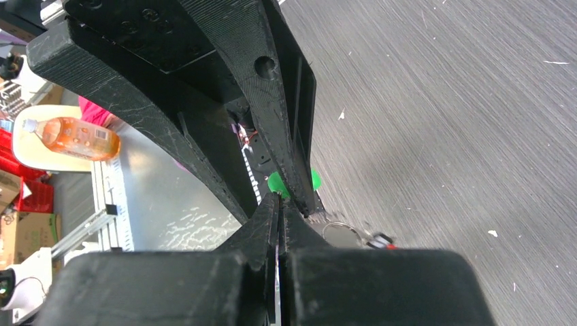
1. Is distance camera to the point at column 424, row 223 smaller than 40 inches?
yep
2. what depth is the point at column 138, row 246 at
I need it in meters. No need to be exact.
0.68 meters
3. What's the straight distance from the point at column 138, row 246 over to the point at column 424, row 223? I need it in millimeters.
612 millimeters
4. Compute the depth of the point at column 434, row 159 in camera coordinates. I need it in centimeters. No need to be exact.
43 centimeters
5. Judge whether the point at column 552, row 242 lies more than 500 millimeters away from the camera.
nope
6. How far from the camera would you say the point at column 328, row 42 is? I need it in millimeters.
562 millimeters
